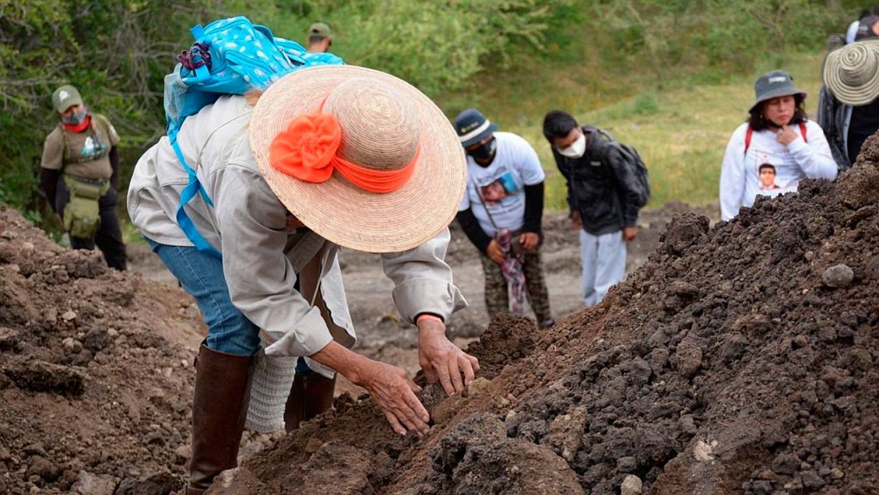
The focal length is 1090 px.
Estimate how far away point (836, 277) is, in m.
2.71
